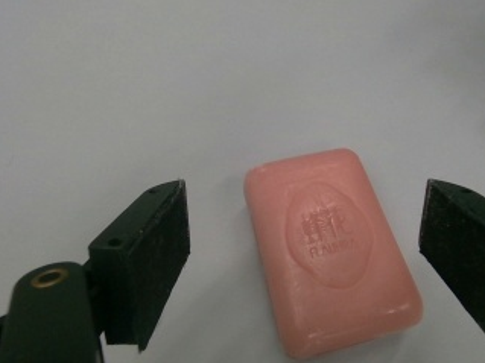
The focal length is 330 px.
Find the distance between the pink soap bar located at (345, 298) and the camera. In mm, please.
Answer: 112
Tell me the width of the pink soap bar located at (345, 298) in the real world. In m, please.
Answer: 0.05
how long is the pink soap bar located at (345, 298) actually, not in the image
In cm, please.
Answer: 7
